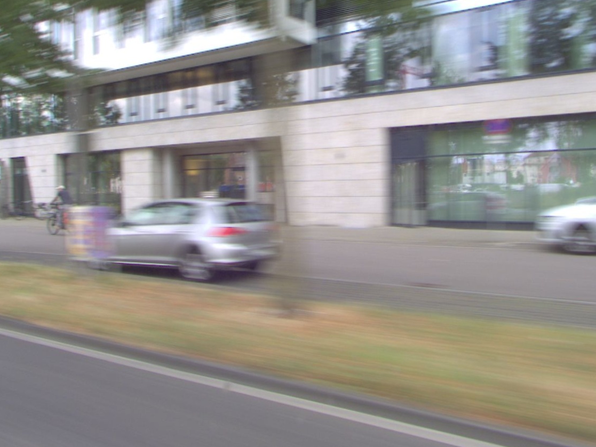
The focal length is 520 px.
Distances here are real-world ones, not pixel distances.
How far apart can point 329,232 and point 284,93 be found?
12645 mm

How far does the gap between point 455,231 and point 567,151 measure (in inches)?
163

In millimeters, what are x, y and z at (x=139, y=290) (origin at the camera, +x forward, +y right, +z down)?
(7831, -2343, 954)

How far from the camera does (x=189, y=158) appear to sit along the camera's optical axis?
28669mm

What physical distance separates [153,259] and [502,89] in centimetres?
1262

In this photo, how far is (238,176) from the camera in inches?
1225

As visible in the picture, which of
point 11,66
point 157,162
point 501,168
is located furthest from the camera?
point 157,162

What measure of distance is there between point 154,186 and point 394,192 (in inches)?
515

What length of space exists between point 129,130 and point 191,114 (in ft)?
13.8

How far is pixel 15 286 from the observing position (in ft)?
27.3

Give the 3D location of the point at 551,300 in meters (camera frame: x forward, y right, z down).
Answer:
(7.84, 3.80, 1.10)

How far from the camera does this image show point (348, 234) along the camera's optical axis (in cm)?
1715

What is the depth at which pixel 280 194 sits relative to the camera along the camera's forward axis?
5917 millimetres

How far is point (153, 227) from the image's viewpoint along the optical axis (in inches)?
383

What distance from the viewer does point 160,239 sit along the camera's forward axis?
9.60 metres

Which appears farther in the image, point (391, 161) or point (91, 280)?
point (391, 161)

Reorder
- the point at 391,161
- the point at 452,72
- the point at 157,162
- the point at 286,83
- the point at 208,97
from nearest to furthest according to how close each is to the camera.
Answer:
the point at 286,83 → the point at 452,72 → the point at 391,161 → the point at 157,162 → the point at 208,97

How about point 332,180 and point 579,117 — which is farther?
point 332,180

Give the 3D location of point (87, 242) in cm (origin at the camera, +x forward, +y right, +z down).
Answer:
(868, -345, 29)

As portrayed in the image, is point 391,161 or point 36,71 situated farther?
point 391,161

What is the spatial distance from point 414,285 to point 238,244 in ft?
10.4

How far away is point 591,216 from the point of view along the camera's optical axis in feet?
37.5

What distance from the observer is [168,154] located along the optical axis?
86.9 ft
